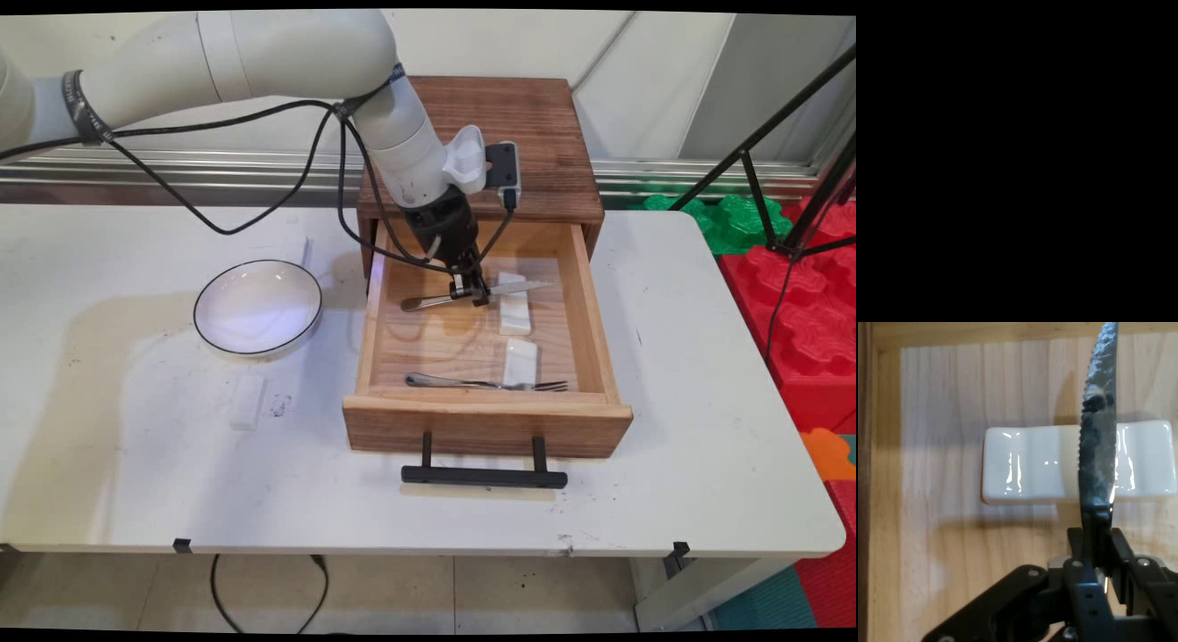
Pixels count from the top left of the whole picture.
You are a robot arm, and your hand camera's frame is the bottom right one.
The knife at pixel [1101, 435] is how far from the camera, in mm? The depth is 171 mm.
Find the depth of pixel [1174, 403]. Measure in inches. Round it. It's 9 in away.
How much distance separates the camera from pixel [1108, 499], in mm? Maybe 171 mm.
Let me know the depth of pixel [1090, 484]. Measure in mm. Its depth is about 172 mm.
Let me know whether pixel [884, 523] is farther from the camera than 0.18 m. Yes.
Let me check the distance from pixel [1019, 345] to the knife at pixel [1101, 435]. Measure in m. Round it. Just about 0.11 m.
